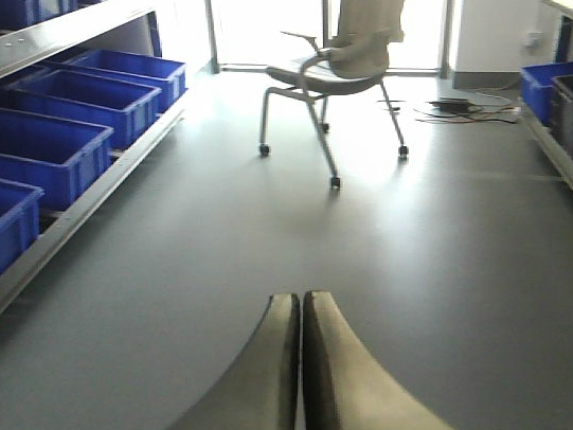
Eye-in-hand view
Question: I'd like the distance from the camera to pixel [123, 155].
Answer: 2102 millimeters.

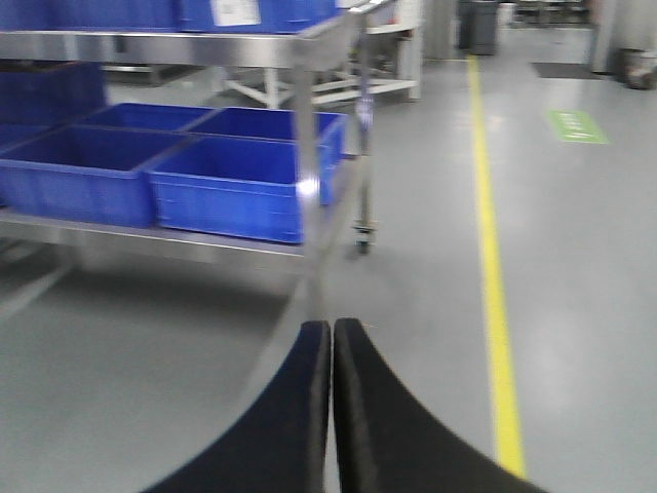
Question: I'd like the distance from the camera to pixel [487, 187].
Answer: 2603 millimeters.

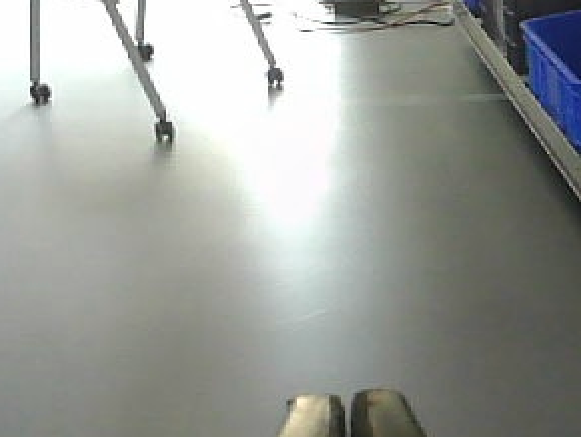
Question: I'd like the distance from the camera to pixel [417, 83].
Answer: 2897 millimeters.

